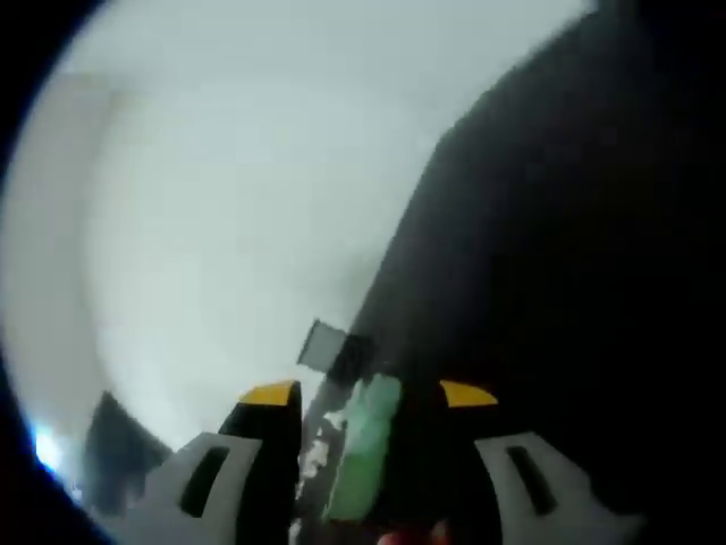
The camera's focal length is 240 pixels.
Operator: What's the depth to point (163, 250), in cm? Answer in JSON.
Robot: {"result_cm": 66.4}
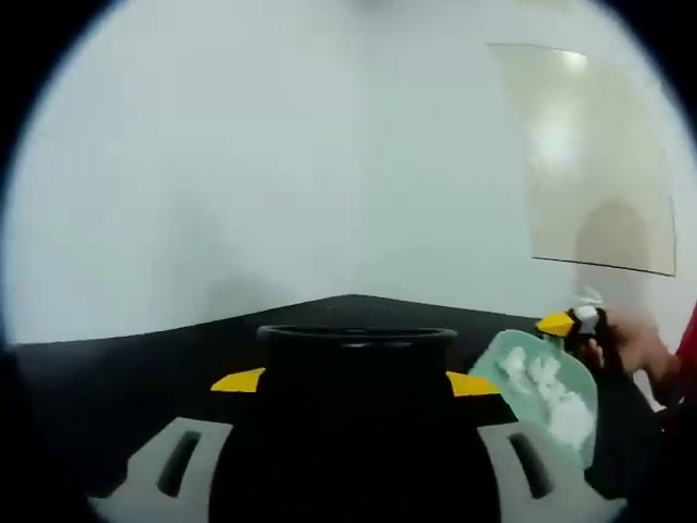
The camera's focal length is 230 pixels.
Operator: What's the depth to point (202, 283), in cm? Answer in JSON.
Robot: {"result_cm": 37.0}
